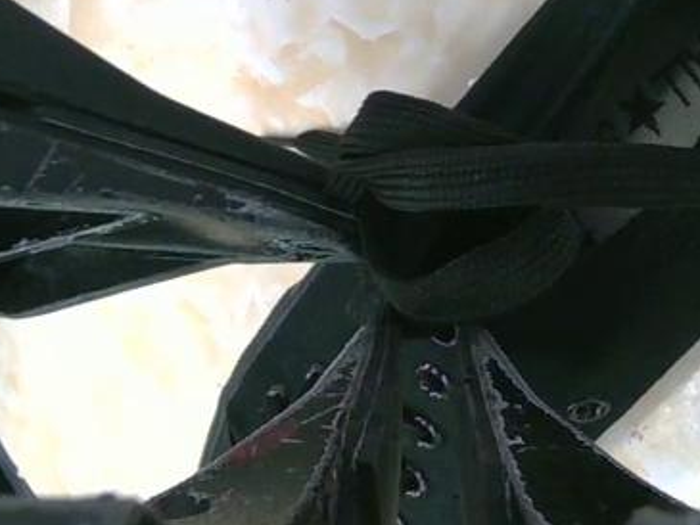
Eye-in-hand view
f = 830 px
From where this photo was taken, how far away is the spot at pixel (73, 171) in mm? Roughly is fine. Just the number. 131
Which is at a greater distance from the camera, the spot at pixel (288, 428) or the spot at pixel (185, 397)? spot at pixel (185, 397)
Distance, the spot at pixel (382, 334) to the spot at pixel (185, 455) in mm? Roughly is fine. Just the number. 204
